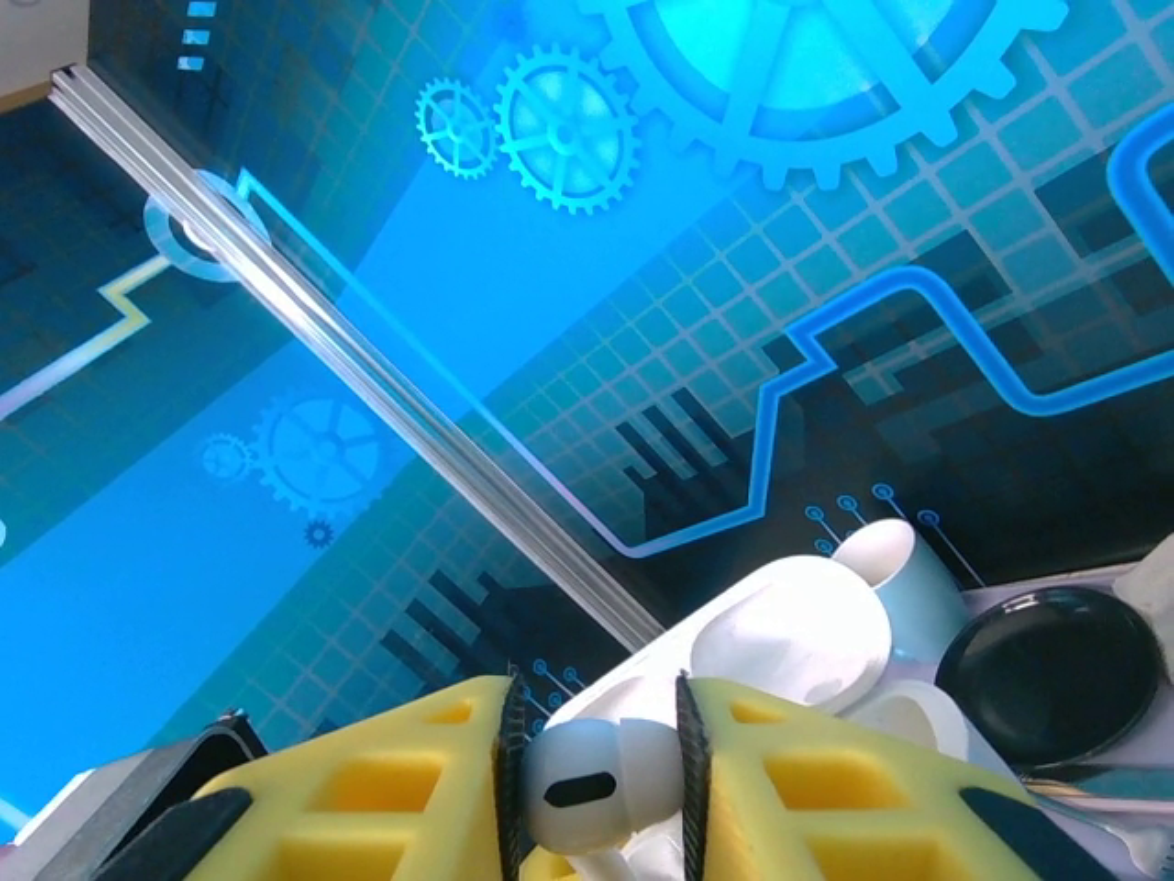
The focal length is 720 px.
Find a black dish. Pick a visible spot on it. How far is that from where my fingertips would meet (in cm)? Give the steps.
Where the fingertips would meet: pixel (600, 714), depth ≈ 9.3 cm
Black dish: pixel (1055, 670), depth ≈ 49.7 cm
Ahead = object depth − fingertip depth = 49.7 − 9.3 = 40.4 cm
Right of the fingertips ≈ 32.4 cm
Down from the fingertips ≈ 12.1 cm
Straight-line distance = √(ahead² + right² + down²) = √(40.4² + 32.4² + 12.1²) = 53.2 cm
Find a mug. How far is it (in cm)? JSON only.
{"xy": [908, 569], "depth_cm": 55.3}
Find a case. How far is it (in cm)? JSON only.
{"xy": [789, 643], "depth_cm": 10.1}
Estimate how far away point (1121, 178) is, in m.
0.39
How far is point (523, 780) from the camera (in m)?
0.09
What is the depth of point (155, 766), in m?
0.11
